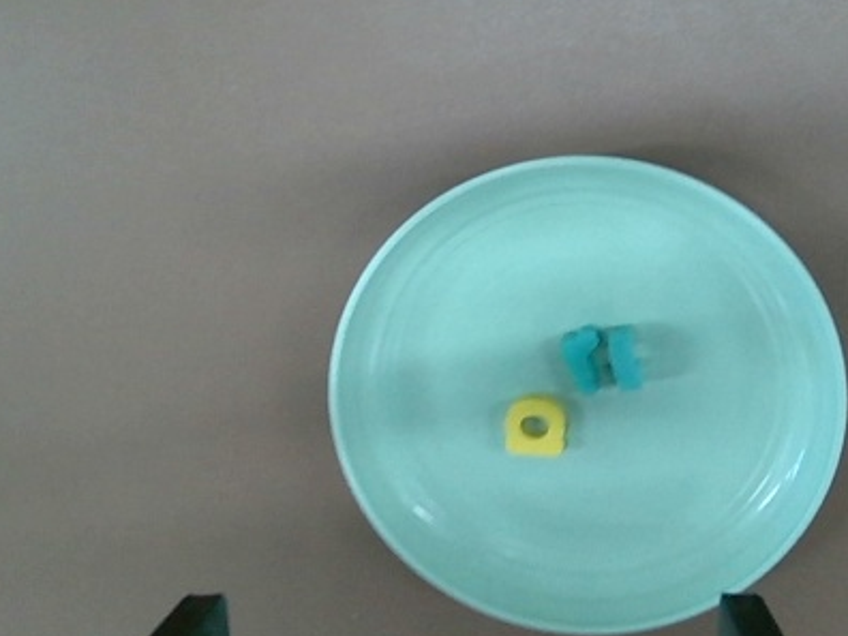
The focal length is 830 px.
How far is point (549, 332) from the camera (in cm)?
33.3
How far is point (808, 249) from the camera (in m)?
0.320
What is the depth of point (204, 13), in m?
0.316
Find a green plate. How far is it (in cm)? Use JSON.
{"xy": [461, 268], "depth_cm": 32.6}
